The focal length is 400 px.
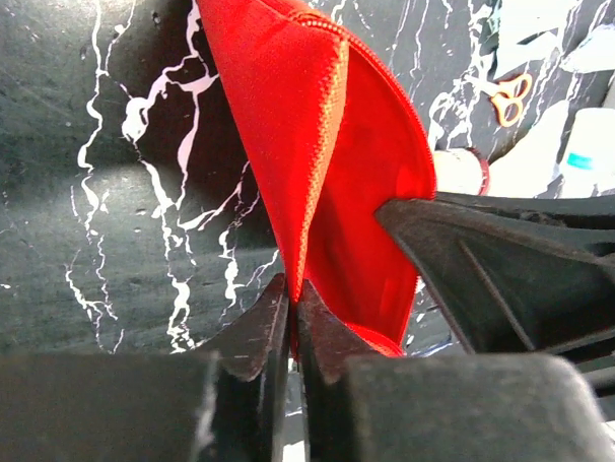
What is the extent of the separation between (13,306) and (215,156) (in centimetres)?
12.3

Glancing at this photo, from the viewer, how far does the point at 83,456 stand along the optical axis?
0.028 metres

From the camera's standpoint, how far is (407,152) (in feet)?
0.500

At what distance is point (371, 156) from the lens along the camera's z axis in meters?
0.159

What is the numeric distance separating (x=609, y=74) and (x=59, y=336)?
55.3 centimetres

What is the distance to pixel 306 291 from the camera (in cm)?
12.1

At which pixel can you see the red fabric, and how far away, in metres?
[315, 117], 0.105 metres

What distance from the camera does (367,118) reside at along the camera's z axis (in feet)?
0.473

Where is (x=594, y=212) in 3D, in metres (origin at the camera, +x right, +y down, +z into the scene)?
(0.104, -0.007, 0.145)

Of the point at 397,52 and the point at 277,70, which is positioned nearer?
the point at 277,70

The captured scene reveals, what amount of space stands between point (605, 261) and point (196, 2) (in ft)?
0.616

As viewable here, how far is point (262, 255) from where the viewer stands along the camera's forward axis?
0.865 ft

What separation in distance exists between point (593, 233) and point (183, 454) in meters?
0.149

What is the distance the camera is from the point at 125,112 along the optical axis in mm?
179

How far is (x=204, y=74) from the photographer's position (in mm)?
192

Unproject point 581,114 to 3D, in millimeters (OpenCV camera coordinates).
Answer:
(289, -123, 423)

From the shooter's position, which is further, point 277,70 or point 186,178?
point 186,178

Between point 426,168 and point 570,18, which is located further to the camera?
point 570,18
